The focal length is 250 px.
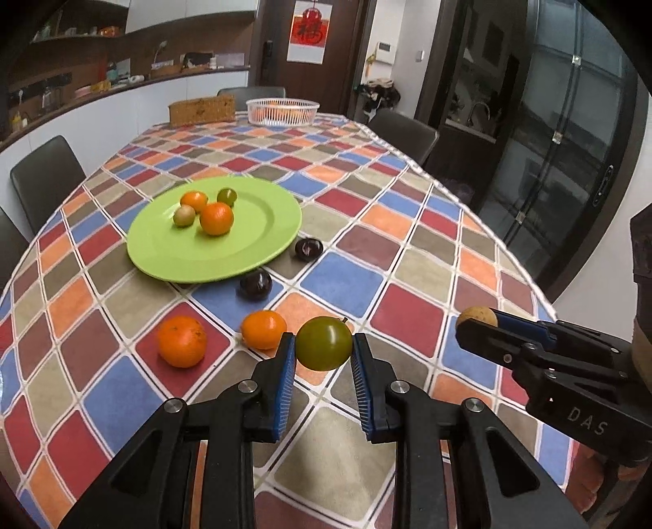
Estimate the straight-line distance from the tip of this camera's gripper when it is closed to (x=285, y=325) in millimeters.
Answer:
60

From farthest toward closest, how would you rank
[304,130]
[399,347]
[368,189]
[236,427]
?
[304,130], [368,189], [399,347], [236,427]

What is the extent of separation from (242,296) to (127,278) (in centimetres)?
13.6

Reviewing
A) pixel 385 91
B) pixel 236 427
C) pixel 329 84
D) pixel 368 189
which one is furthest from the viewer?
pixel 329 84

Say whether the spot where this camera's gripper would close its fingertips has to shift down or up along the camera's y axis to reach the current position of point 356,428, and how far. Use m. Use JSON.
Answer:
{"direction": "down", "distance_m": 0.071}

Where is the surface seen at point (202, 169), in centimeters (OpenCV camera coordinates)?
(-22.7, -20.1, 40.3)

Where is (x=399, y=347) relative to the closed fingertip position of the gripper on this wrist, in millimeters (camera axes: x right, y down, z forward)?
(66, 27, 73)

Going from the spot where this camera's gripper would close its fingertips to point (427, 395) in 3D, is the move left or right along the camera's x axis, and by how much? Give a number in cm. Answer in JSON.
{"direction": "right", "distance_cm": 3.5}

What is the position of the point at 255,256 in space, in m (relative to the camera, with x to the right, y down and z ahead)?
(-0.064, -0.019, 0.232)

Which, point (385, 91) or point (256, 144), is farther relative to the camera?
point (385, 91)

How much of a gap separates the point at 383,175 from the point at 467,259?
259mm

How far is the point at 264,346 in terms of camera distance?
6.80 inches

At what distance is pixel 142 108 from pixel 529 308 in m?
2.25

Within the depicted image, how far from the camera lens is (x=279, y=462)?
12.7cm

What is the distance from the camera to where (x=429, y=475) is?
42 millimetres

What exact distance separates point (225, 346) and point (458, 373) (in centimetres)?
20.0

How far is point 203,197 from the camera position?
283 mm

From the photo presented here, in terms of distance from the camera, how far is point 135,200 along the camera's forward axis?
1.030 feet

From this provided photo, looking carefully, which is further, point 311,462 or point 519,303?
point 519,303

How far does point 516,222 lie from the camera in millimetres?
1009

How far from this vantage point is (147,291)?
202 mm

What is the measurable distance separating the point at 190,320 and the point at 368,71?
2406 millimetres

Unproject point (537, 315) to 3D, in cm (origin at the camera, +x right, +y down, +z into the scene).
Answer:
(30.4, 5.5, 25.7)

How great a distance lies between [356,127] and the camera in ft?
2.70

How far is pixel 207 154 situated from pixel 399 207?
16.57 inches

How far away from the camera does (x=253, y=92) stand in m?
0.96

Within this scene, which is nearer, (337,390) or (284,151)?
(337,390)
